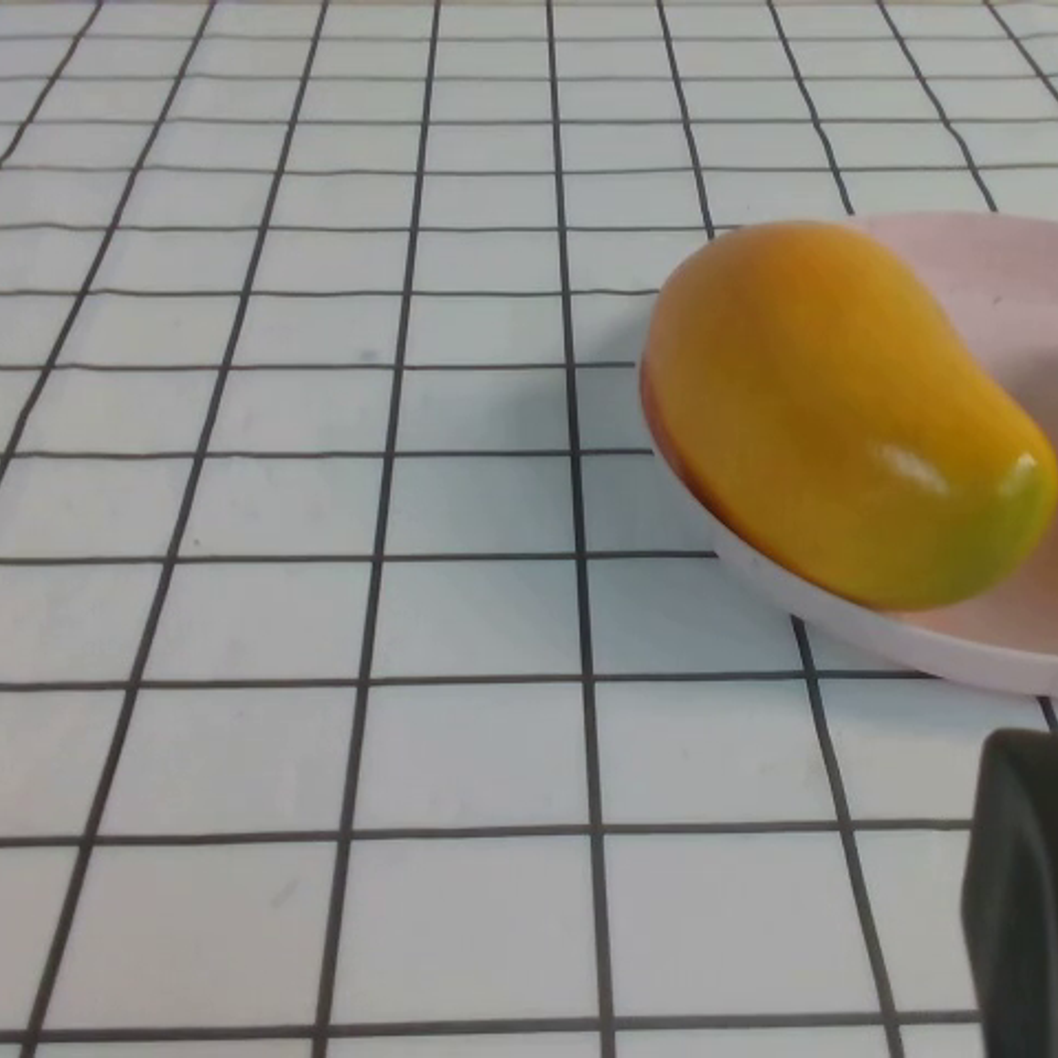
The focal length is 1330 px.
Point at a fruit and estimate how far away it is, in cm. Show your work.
Pixel: (823, 406)
Endpoints: (722, 517), (954, 330)
Size in pixels = √((954 − 722)² + (517 − 330)²) = 298 px
Real size ≈ 6.2 cm
Depth = focal length × real size ÷ size in pixels = 1330 × 6.2 ÷ 298 = 27.7 cm
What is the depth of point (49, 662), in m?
0.29
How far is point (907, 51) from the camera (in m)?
0.55
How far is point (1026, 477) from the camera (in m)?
0.25
